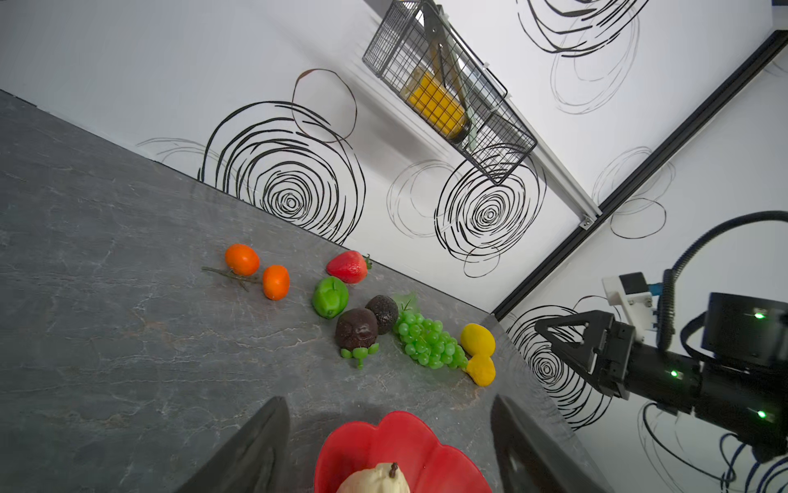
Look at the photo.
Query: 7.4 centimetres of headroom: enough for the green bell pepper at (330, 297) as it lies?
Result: yes
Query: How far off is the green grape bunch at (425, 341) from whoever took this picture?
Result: ~47.2 centimetres
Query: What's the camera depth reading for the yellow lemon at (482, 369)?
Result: ~52.6 centimetres
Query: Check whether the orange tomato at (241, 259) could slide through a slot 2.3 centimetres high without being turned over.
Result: no
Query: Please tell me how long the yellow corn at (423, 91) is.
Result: ~10.0 centimetres
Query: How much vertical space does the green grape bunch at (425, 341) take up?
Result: ~6.0 centimetres
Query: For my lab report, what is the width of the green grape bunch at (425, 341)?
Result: ~7.3 centimetres
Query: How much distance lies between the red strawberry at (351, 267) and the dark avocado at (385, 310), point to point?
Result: ~10.8 centimetres
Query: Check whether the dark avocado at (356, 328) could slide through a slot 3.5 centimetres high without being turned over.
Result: no
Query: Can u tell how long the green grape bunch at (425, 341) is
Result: ~12.0 centimetres
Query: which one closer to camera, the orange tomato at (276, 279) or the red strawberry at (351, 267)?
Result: the orange tomato
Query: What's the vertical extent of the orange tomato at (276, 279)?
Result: ~3.9 centimetres
